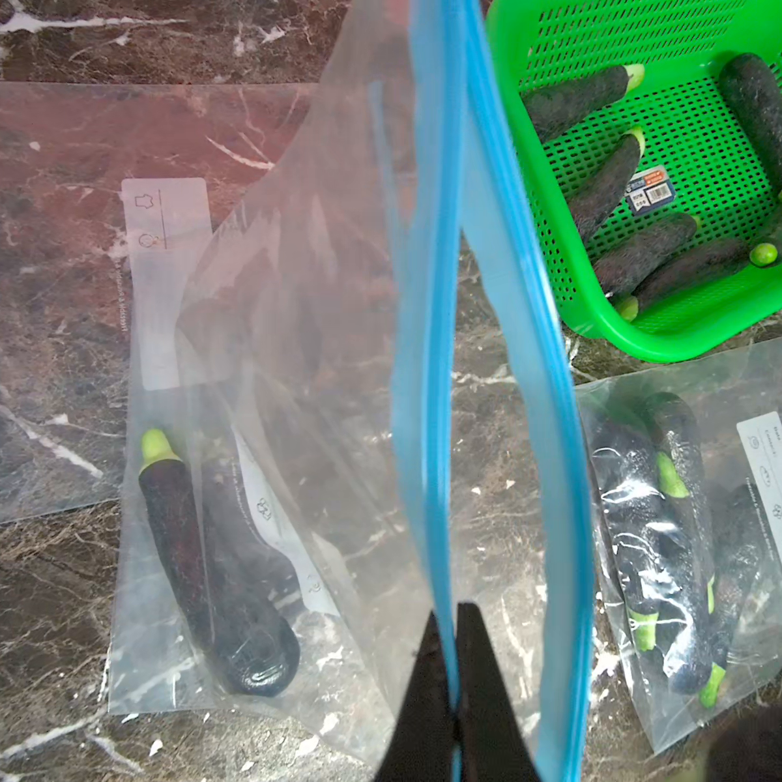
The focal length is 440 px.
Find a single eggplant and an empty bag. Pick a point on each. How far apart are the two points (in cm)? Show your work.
Single eggplant: at (219, 575), depth ≈ 27.4 cm
Empty bag: at (11, 305), depth ≈ 27.5 cm
Difference in the image plane ≈ 20.6 cm
Depth difference = 27.5 − 27.4 = 0.1 cm
Total distance = √(difference in the image plane² + depth difference²) = √(20.6² + 0.1²) = 20.6 cm
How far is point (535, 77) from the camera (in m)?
0.348
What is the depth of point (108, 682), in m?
0.262
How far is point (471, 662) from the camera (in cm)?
7.5
